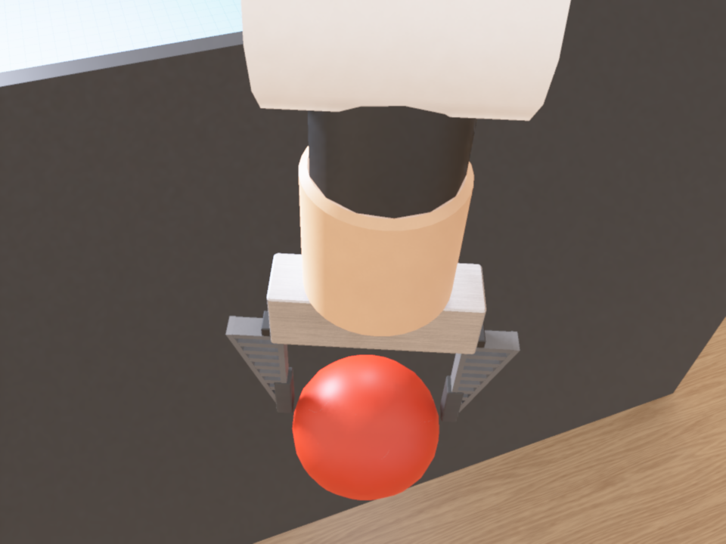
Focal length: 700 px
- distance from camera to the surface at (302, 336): 32 cm.
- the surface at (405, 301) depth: 28 cm.
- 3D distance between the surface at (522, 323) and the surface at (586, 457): 55 cm.
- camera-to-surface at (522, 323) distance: 111 cm.
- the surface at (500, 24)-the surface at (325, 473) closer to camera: The surface at (500, 24).
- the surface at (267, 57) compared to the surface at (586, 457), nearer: The surface at (267, 57).
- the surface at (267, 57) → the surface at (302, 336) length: 16 cm.
